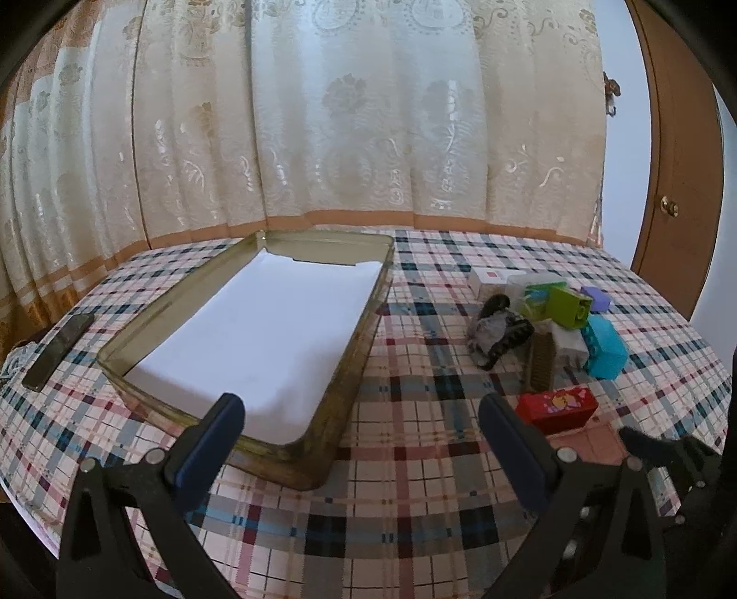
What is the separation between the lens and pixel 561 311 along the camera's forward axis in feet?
0.738

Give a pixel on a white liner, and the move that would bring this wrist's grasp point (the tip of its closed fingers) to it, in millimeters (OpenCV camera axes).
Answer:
(258, 337), offset (-94, -15, 117)

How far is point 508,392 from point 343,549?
0.537 ft

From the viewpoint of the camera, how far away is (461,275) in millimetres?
363

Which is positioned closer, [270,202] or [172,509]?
[172,509]

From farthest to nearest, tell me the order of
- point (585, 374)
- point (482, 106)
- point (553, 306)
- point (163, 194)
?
point (163, 194), point (482, 106), point (553, 306), point (585, 374)

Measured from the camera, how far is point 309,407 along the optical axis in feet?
0.608

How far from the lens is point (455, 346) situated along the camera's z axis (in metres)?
0.242

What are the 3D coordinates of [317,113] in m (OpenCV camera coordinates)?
(-0.079, -0.365, 0.410)

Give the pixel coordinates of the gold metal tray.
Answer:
(350, 383)

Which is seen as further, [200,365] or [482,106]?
[482,106]

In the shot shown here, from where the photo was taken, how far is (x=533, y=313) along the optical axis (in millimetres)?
249

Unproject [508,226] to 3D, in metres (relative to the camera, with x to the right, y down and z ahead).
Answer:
(0.307, -0.184, 0.509)

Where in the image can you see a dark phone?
[58, 353]

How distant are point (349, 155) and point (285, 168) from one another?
11.8cm

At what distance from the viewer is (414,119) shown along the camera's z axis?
40.3 centimetres

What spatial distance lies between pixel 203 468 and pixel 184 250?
0.557 metres

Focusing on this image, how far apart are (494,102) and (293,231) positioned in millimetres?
443

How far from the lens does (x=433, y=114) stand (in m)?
0.393

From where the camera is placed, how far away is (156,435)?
15.5 centimetres
